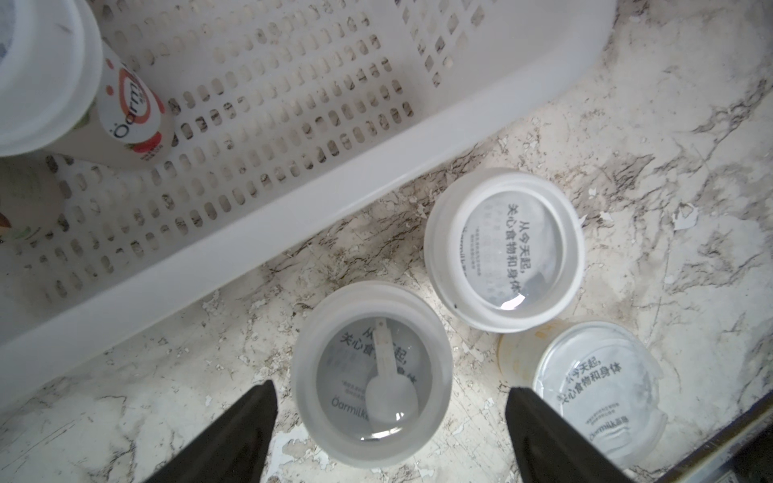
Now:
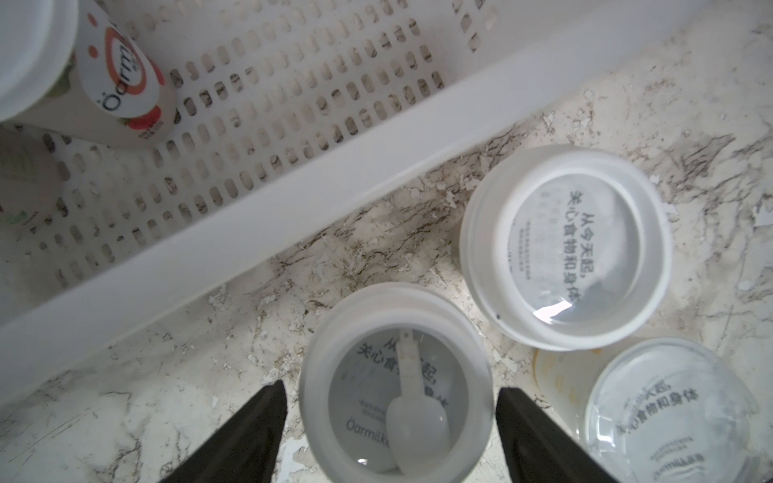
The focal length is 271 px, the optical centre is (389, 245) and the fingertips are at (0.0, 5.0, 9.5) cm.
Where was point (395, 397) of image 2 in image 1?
[373, 377]
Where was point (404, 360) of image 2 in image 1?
[379, 345]
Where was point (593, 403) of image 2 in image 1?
[538, 378]
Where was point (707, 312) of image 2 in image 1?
[640, 303]
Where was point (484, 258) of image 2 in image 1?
[441, 259]
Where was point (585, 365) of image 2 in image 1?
[533, 348]
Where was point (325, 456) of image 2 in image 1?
[315, 427]
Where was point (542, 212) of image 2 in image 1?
[488, 221]
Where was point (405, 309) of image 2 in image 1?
[379, 301]
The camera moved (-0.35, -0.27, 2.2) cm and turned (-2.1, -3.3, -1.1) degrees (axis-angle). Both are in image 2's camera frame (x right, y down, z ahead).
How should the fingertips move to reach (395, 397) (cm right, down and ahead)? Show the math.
Same point in image 1: (373, 377)
Lens distortion: small
With the camera's turn undone = (373, 377) rotated by (2.1, 3.3, 1.1) degrees = (386, 364)
Disparity in y = 364 − 397 = -33 px
Pixels from centre = 364 − 245 = 119 px
Depth = (focal length × move down − pixels from centre × move ahead) ÷ disparity = (271 × (-0.27) − 119 × 2.2) ÷ (-33) = (-73.17 − 261.8) ÷ (-33) = -334.97 ÷ (-33) = 10.2 cm
Right of the camera ≈ 0.2 cm
Down from the camera ≈ 5.3 cm
From the fingertips = (right, down, depth) − fingertips = (0.2, 5.3, 10.2) − (0.0, 5.0, 9.5) = (0.2, 0.3, 0.7) cm
Would closing now pinch that exact spot? yes
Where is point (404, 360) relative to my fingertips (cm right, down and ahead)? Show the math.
Same point in image 1: (379, 345)
Lens distortion: small
With the camera's turn undone = (379, 345) rotated by (2.1, 3.3, 1.1) degrees = (393, 334)
Disparity in y = 334 − 360 = -26 px
Pixels from centre = 334 − 245 = 89 px
Depth = (focal length × move down − pixels from centre × move ahead) ÷ disparity = (271 × (-0.27) − 89 × 2.2) ÷ (-26) = (-73.17 − 195.8) ÷ (-26) = -268.97 ÷ (-26) = 10.3 cm
Right of the camera ≈ 0.5 cm
Down from the camera ≈ 4.1 cm
From the fingertips = (right, down, depth) − fingertips = (0.5, 4.1, 10.3) − (0.0, 5.0, 9.5) = (0.5, -0.9, 0.8) cm
Would closing now pinch that exact spot? maybe
